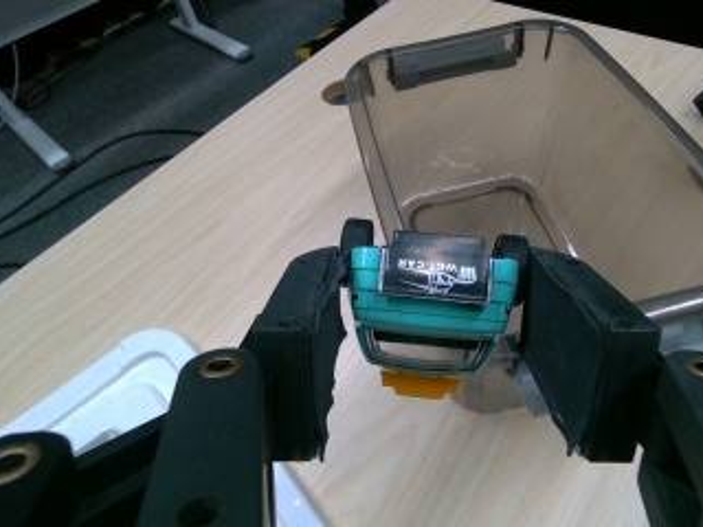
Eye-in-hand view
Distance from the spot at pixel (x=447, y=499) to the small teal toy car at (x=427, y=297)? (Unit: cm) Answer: 22.0
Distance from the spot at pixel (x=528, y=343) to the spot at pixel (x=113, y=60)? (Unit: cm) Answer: 235.6
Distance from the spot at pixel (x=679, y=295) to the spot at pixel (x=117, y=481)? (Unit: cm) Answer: 20.4
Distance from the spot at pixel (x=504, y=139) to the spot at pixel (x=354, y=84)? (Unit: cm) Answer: 14.9
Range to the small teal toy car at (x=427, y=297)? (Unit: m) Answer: 0.098
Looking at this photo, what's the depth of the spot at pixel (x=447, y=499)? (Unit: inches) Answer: 10.7
